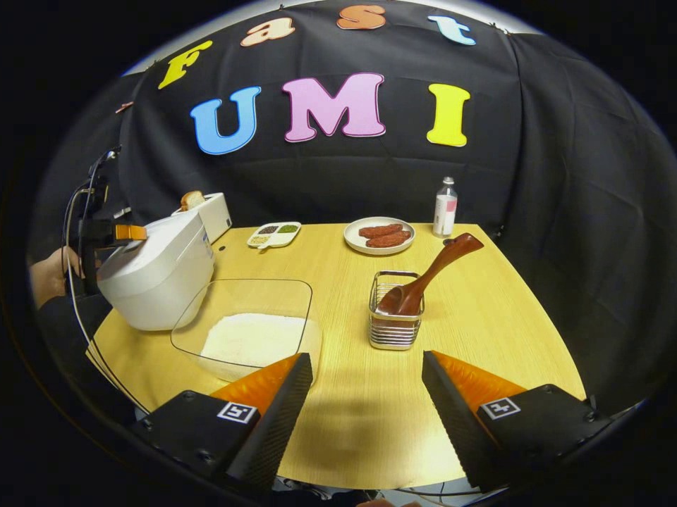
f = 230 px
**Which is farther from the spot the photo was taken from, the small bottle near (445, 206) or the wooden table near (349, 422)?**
The small bottle.

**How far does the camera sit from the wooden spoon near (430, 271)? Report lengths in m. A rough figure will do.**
0.29 m.

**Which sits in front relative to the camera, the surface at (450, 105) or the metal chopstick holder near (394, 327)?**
The metal chopstick holder near (394, 327).

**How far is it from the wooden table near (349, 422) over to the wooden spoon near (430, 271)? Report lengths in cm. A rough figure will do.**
26 cm.

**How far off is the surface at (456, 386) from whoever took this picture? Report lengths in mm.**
82 mm.

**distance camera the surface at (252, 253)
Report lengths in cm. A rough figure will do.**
66 cm.

